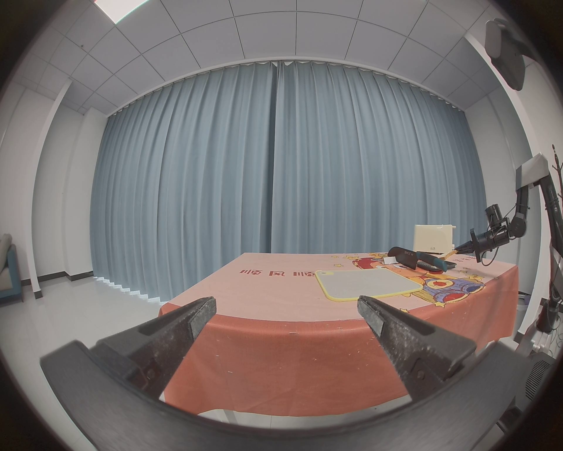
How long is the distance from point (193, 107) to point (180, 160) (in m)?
0.674

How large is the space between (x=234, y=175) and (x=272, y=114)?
0.699 metres

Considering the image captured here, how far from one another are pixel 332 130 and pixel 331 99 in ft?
1.301

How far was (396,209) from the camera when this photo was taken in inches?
47.88

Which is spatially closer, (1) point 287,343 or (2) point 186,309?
(2) point 186,309

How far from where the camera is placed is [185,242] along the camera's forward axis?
51.69 inches

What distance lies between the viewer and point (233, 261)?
0.602 m

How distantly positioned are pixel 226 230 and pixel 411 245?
5.760 feet

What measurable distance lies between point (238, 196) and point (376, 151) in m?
1.351

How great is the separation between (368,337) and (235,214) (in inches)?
48.92

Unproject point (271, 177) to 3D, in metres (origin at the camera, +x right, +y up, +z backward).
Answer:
(-0.078, 0.405, -1.253)

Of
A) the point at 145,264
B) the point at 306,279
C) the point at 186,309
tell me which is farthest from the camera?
the point at 145,264

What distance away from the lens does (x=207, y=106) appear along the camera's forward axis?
4.222ft

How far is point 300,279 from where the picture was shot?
40.7cm

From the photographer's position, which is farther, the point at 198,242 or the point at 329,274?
the point at 198,242

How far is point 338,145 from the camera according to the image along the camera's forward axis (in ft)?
4.011

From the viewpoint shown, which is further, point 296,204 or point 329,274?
point 296,204

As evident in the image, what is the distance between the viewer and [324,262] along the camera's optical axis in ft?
1.923

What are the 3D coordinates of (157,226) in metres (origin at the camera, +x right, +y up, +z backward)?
(-1.286, -0.009, -1.328)

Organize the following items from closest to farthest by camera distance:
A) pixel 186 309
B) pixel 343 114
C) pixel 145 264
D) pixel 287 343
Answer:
pixel 186 309 → pixel 287 343 → pixel 343 114 → pixel 145 264

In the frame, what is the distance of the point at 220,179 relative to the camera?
1.267 metres

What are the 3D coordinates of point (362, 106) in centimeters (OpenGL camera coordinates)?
(85.6, 125.5, -122.1)

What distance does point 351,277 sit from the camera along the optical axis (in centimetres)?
39.8
